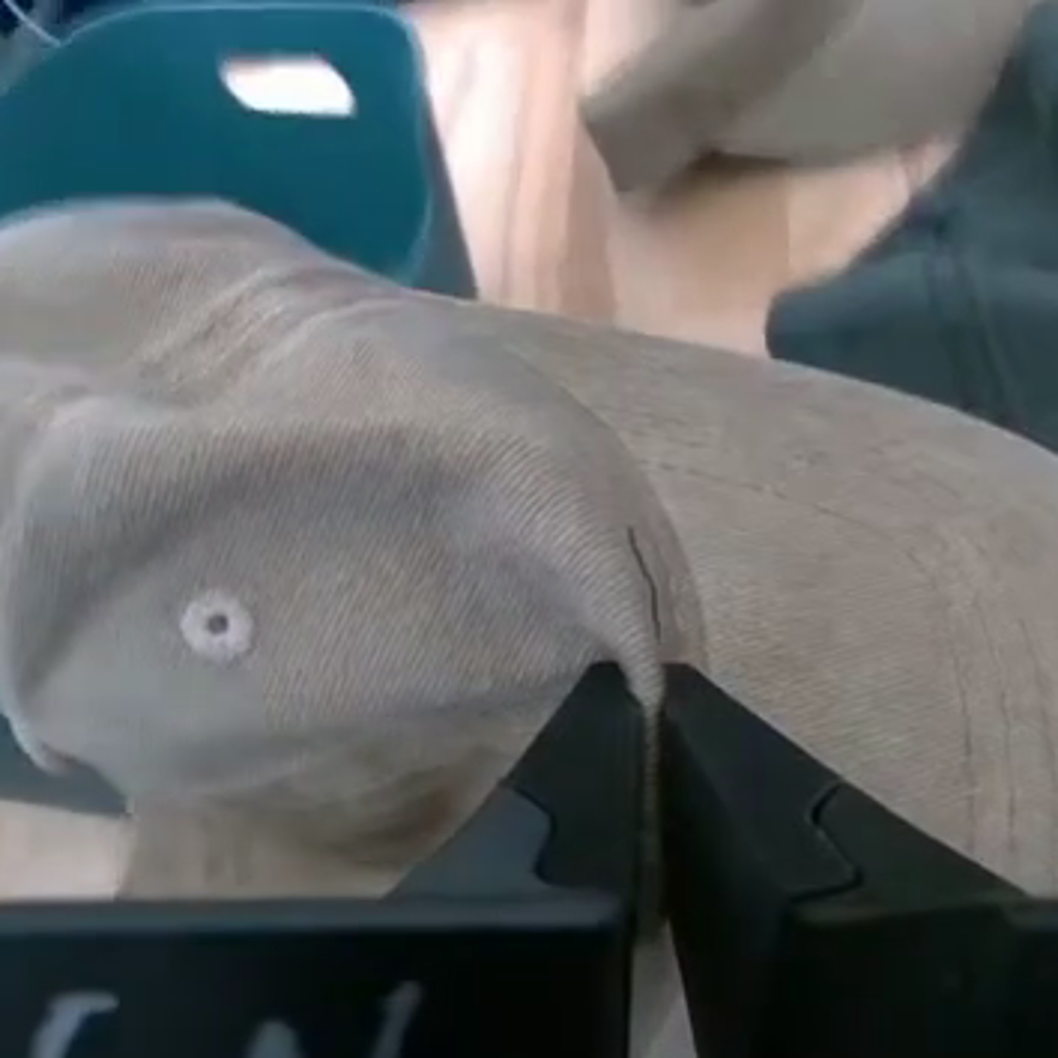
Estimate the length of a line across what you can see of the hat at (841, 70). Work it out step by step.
Actual size ≈ 15.9 cm
Edge pixels: (583, 107), (1009, 47)
Apparent size = √((1009 − 583)² + (107 − 47)²) = 430 px
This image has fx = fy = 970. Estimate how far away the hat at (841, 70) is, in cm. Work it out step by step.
Distance = focal length × actual size / apparent size = 970 × 15.9 / 430 = 35.9 cm
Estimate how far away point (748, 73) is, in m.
0.37
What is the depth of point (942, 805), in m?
0.12
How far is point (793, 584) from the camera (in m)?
0.12
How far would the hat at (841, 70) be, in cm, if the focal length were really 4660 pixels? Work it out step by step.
Distance = focal length × actual size / apparent size = 4660 × 15.9 / 430 = 172.3 cm
